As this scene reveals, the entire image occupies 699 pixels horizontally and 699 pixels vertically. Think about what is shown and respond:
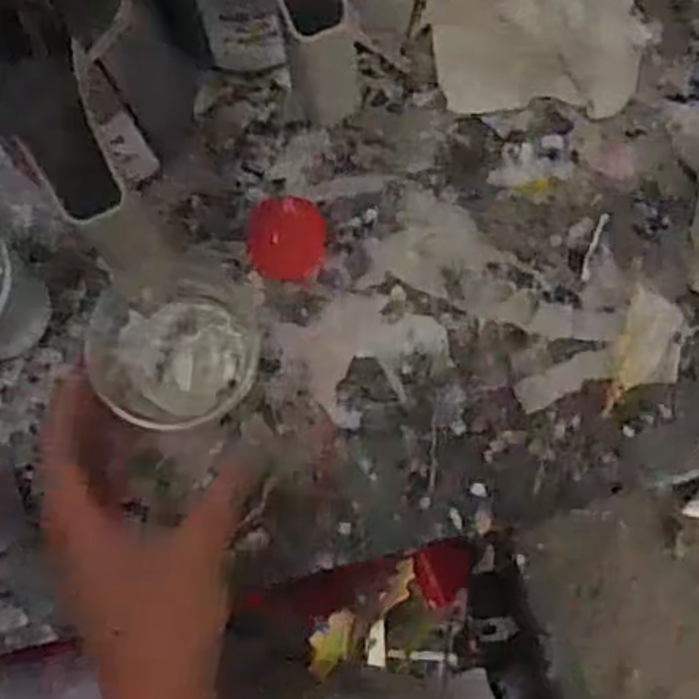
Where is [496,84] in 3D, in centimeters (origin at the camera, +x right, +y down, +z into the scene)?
(8.3, -14.7, 50.3)

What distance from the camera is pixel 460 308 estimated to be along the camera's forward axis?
493mm

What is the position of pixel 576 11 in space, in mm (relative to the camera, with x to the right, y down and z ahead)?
(124, -184, 488)

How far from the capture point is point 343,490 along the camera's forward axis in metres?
0.48

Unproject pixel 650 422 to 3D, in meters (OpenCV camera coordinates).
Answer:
(0.164, 0.039, 0.486)

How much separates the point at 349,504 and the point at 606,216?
0.693ft

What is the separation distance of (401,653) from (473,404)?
266 millimetres

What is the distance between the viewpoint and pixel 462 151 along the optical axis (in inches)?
19.97

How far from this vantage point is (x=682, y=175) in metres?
0.50

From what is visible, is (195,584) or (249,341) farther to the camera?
(249,341)

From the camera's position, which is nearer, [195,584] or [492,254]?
[195,584]

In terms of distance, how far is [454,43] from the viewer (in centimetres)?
50.3

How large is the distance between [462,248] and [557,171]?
6.9cm

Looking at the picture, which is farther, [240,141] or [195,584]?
[240,141]

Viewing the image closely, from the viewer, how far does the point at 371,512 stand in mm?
483

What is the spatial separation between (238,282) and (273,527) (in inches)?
5.12

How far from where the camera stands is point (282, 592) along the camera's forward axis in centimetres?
66.5

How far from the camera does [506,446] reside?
484 mm

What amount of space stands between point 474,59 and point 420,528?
0.846ft

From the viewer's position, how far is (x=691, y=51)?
1.689 ft

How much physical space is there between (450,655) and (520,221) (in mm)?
338
